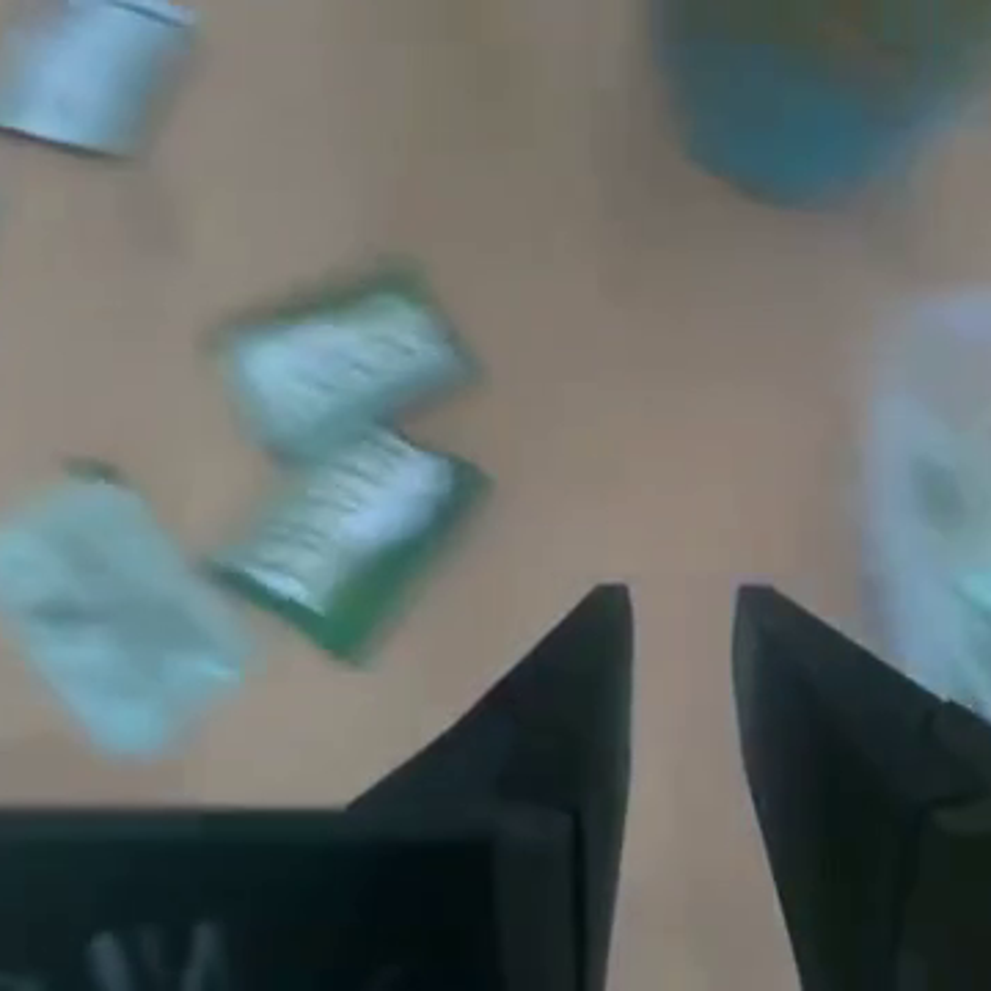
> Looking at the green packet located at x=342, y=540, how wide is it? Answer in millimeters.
38mm
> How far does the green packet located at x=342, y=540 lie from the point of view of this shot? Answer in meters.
0.197m
